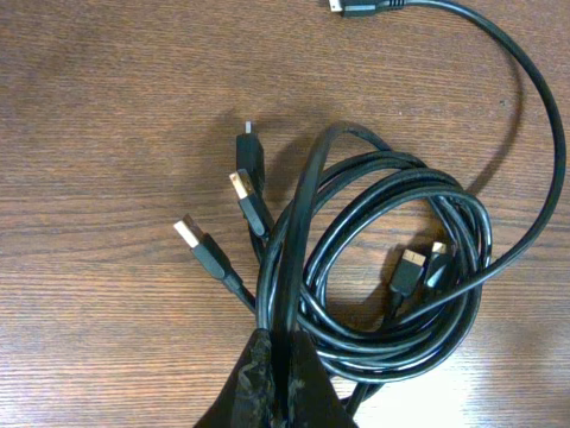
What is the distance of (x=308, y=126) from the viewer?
0.222 metres

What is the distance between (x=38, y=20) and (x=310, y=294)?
0.661ft

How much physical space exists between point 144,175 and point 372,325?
0.156m

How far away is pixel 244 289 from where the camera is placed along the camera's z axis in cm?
20.8

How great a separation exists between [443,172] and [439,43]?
8.4 centimetres

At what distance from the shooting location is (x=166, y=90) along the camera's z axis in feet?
0.693

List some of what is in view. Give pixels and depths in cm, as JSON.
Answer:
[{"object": "coil", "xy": [394, 279], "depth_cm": 22.3}]

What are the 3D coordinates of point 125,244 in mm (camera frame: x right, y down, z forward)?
(-86, 16, 208)

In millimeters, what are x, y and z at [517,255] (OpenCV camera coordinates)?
(126, 22, 207)

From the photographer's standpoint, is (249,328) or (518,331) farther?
(518,331)

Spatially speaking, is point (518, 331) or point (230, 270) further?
point (518, 331)

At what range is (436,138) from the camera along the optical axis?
0.234 metres

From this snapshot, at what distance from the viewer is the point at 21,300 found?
0.201m

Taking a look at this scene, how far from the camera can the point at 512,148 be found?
0.792 feet

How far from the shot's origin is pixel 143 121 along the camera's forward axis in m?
0.210

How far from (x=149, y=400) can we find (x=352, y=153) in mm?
179

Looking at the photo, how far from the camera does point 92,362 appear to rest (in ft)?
0.675
